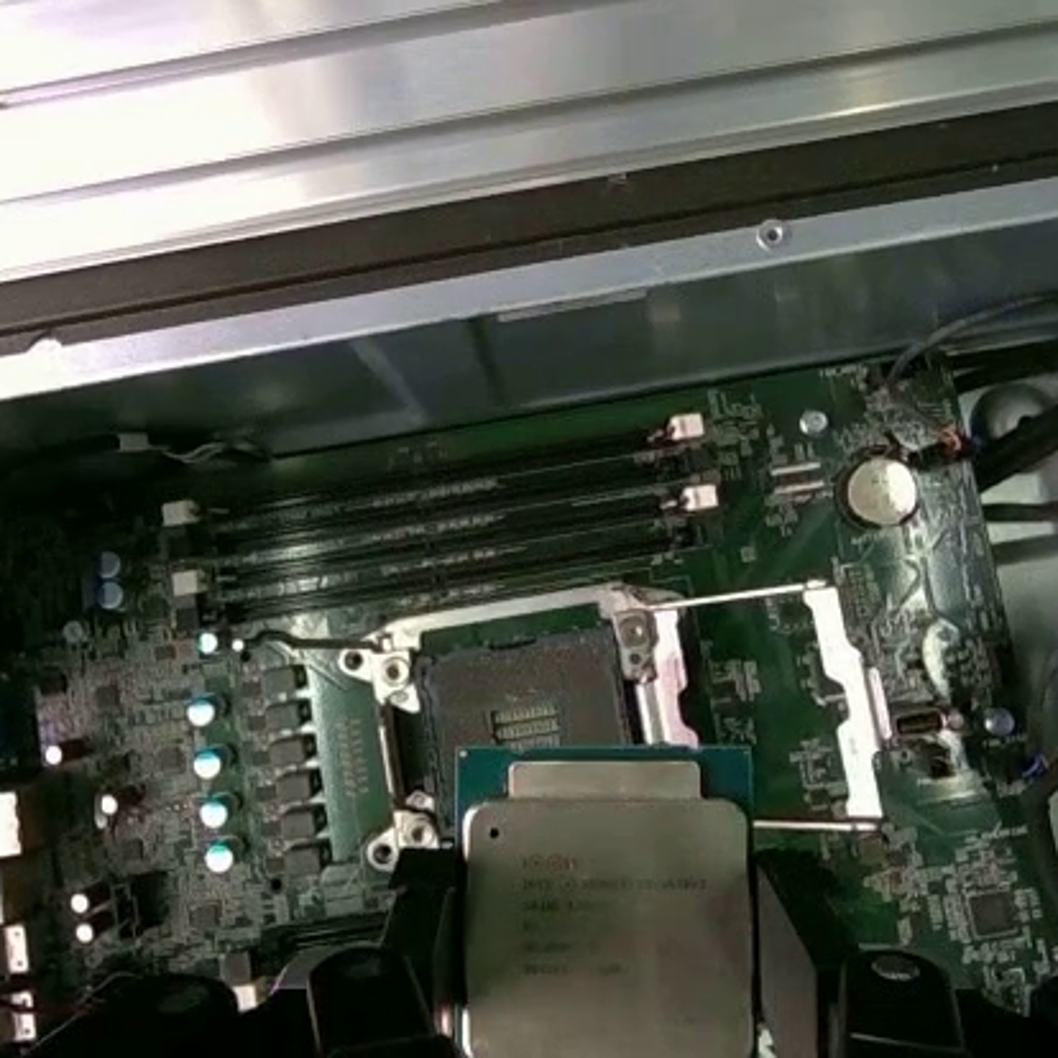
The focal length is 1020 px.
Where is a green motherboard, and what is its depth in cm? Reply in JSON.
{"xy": [233, 578], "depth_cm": 29.9}
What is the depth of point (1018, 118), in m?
0.157
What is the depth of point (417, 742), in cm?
29.4
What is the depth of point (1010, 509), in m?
0.310
